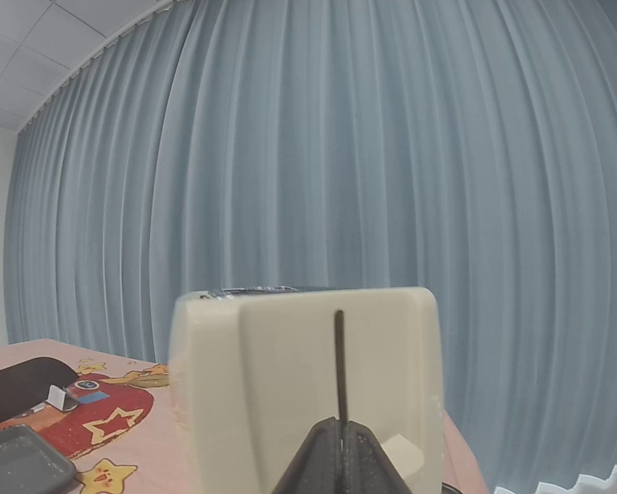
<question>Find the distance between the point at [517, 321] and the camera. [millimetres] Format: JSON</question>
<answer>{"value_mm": 697}</answer>
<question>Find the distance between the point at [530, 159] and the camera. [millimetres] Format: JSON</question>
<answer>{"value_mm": 725}</answer>
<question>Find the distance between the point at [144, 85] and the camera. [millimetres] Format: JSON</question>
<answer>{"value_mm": 1370}</answer>
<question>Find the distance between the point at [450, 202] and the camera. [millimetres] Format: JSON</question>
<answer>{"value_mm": 805}</answer>
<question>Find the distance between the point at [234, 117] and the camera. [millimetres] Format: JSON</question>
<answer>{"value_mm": 1079}</answer>
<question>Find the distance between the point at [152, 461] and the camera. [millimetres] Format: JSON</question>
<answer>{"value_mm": 189}</answer>
